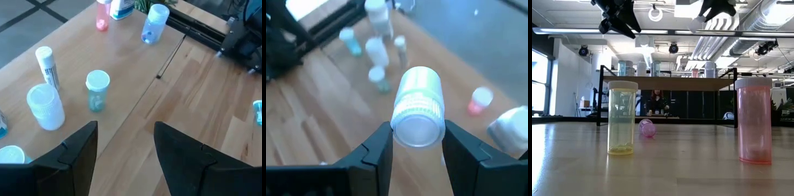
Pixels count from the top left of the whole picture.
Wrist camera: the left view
(1) The green-tinted bottle seen at column 97, row 90 sits on which side of the fingers, left or right?
Solution: left
(2) What's the offset between my fingertips and the slim white tube seen at column 48, row 66, per axis of my own frame? Measure in mm. A rough figure will do.
Solution: left: 86, then up: 21, then forward: 110
(3) Looking down from my wrist, is the white-capped bottle seen at column 45, row 107 off to my left? Write 1 for yes and 0 for no.
Solution: 1
(4) How far ahead along the tool axis is the white-capped bottle seen at column 45, row 107 from the TCP? Measure in mm. A rough figure will do. Just the number.
Solution: 67
(5) remaining gripper advance to the green-tinted bottle seen at column 97, row 90? Measure in mm. A rough figure will do. Just the number.
Solution: 93
